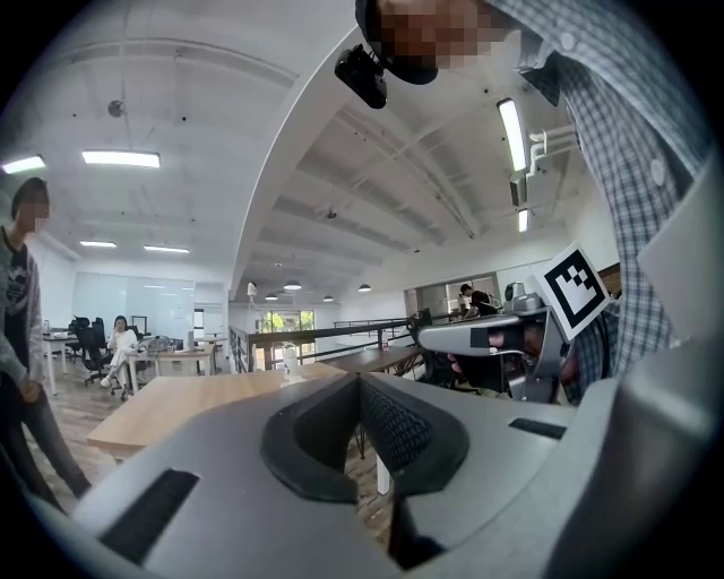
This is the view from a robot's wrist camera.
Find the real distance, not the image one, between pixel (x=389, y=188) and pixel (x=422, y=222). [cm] 182 centimeters.
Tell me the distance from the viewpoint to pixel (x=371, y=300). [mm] 5976 millimeters.
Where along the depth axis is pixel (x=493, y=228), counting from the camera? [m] 4.33 meters.
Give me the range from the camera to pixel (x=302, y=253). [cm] 530 centimeters.
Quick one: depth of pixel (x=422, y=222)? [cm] 456 centimeters.
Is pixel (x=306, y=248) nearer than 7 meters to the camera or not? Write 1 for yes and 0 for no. 1
